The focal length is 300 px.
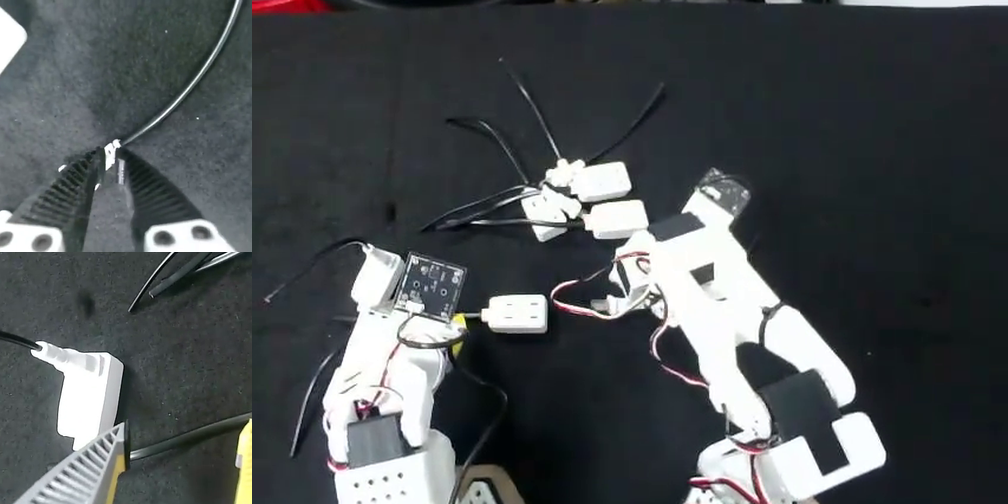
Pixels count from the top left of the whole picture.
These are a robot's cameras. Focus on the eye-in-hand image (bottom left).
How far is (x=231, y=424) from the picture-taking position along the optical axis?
0.14 meters

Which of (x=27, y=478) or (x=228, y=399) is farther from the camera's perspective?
(x=27, y=478)

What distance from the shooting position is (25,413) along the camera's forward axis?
202mm

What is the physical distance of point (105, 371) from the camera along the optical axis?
0.537ft

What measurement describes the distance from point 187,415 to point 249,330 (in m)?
0.06

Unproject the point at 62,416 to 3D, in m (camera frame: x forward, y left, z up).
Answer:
(0.169, 0.036, -0.022)

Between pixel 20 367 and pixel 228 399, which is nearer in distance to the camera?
pixel 228 399

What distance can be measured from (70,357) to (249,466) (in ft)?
0.31

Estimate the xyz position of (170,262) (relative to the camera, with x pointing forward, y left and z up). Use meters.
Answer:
(0.186, -0.028, 0.072)

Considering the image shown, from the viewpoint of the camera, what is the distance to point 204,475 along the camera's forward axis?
0.471 feet

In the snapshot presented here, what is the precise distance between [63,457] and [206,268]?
139mm

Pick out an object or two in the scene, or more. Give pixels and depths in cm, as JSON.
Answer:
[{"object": "white two-prong plug", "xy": [88, 397], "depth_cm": 16.2}]

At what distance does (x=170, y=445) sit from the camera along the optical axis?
0.504ft

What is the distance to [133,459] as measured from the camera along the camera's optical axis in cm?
15.9

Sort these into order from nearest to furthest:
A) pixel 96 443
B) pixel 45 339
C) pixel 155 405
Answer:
pixel 96 443
pixel 155 405
pixel 45 339

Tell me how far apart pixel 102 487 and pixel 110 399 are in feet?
0.25

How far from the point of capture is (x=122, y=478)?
0.527ft

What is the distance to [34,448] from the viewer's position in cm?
19.1
